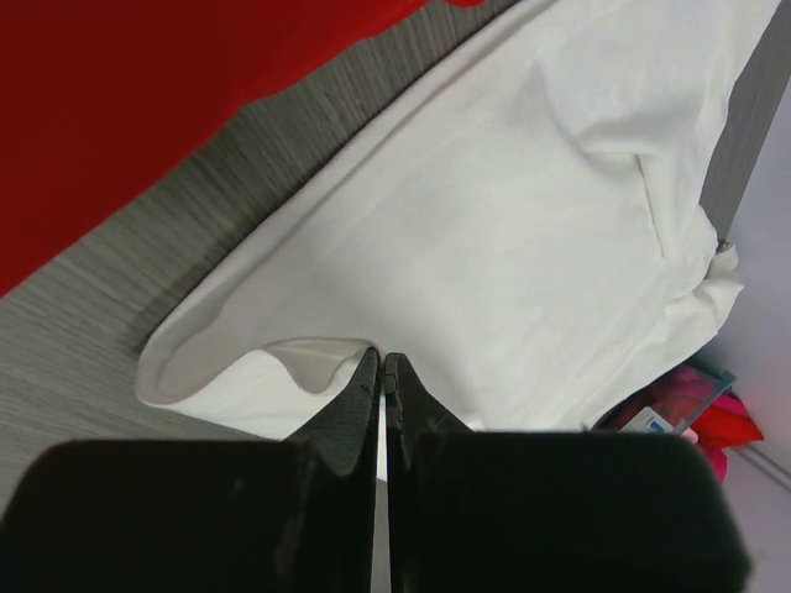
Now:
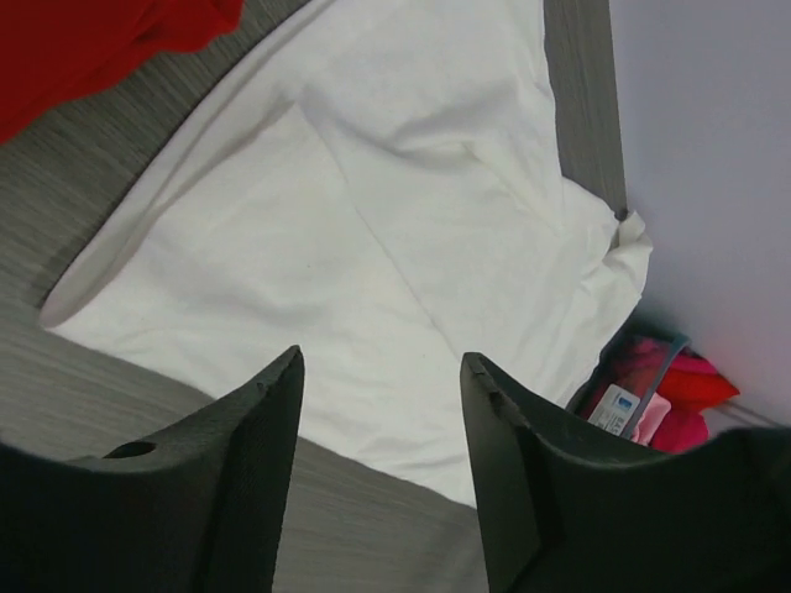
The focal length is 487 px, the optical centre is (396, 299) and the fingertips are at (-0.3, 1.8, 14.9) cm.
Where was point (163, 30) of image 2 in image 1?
out of view
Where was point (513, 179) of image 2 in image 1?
[660, 198]
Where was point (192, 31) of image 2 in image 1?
out of view
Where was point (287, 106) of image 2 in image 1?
[512, 83]
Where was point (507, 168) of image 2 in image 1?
[660, 186]
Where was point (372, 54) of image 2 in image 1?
[602, 41]
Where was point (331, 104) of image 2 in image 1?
[548, 89]
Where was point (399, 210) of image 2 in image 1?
[556, 212]
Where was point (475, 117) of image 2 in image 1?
[661, 129]
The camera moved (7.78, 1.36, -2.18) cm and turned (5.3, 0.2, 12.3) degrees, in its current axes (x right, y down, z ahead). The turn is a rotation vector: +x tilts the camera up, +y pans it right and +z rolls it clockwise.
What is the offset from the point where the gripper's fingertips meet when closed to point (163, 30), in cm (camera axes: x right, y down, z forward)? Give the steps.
Match in image 1: out of view, so can't triangulate
Depth ≈ 16.2 cm
Right of the camera ≈ -7.9 cm
Down from the camera ≈ -9.1 cm
Offset = (right, down, depth) - fingertips = (-7.9, -9.1, 16.2) - (-0.3, 1.8, 14.9) = (-7.6, -10.9, 1.3) cm
Between the fingers? no
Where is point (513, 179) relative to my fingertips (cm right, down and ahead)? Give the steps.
Match in image 1: (660, 198)
Lens distortion: small
Corrected for the turn = (660, 198) rotated by (-5.3, -0.2, -12.3) degrees = (630, 192)
Parallax in x = 630 - 513 = 117 px
Pixels from centre = 630 - 396 = 234 px
Depth = (focal length × move right - pixels from centre × move ahead) / parallax = (487 × 7.78 - 234 × (-2.18)) / 117 = (3788.86 - (-510.12)) / 117 = 4298.98 / 117 = 36.7 cm
Right of the camera = (x - centre x) × depth / focal length = (513 - 396) × 36.7 / 487 = 8.8 cm
Down from the camera = (y - centre y) × depth / focal length = (179 - 299) × 36.7 / 487 = -9.0 cm
Offset = (right, down, depth) - fingertips = (8.8, -9.0, 36.7) - (-0.3, 1.8, 14.9) = (9.1, -10.8, 21.8) cm
Between the fingers? no
